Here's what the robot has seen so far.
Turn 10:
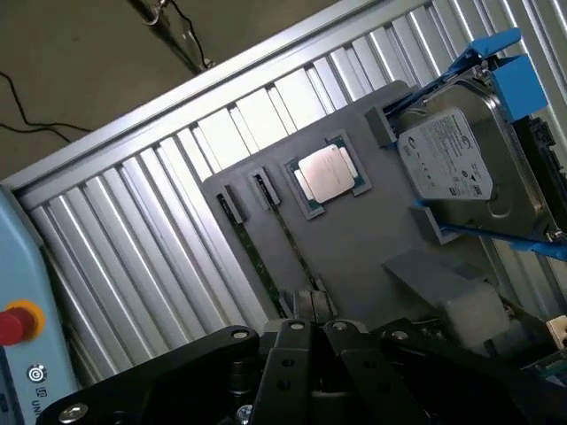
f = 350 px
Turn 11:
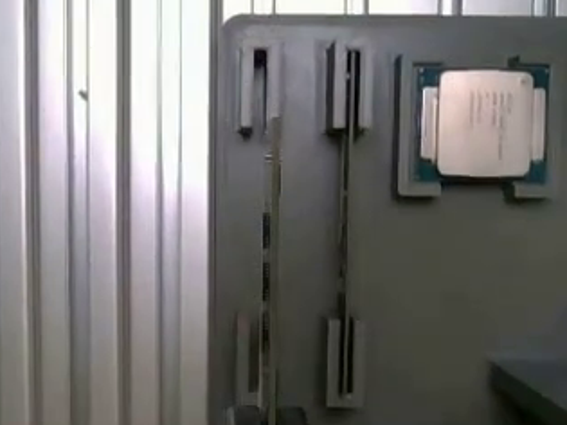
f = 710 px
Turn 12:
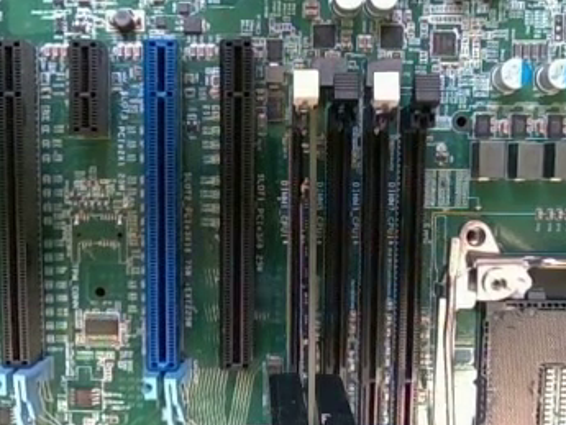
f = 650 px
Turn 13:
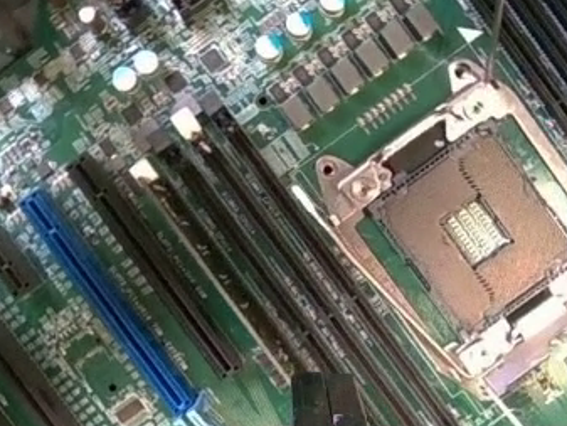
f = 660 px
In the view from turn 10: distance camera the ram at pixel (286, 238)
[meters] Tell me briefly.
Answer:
The camera is 0.321 m from the ram at pixel (286, 238).
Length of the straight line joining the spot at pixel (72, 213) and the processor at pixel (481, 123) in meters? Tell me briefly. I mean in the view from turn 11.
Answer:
0.174 m
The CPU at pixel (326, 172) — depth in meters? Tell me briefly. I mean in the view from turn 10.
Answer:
About 0.302 m from the camera.
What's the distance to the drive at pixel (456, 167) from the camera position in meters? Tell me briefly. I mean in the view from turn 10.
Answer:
About 0.226 m from the camera.
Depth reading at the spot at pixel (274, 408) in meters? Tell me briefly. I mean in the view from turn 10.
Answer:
I'd estimate 0.072 m.
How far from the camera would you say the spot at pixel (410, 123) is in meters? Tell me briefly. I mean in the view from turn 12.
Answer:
It's roughly 0.174 m from the lens.
